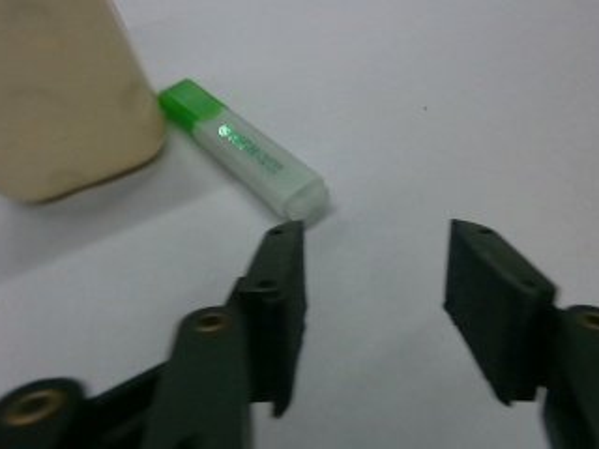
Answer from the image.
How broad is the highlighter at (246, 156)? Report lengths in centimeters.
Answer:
Around 2.4 cm
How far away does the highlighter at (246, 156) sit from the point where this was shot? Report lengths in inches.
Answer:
Around 7.5 in
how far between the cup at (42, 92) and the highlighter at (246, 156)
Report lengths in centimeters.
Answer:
Around 8.1 cm
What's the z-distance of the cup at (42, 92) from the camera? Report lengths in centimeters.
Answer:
Around 15.5 cm
